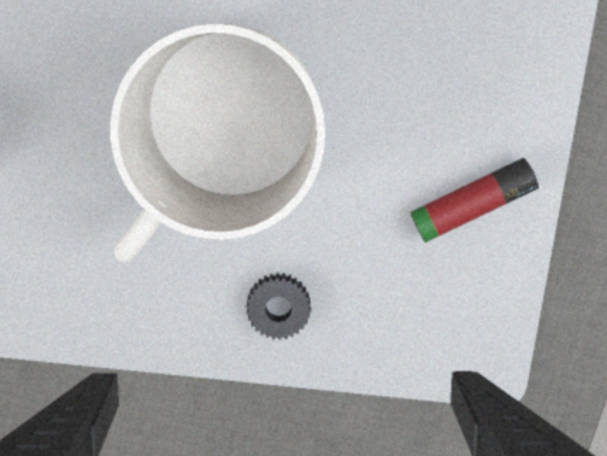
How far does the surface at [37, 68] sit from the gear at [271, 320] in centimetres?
17.9 cm.
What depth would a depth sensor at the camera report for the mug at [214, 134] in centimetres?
44.4 cm.
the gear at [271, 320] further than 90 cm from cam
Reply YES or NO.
NO.
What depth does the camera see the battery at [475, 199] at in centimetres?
44.0 cm.
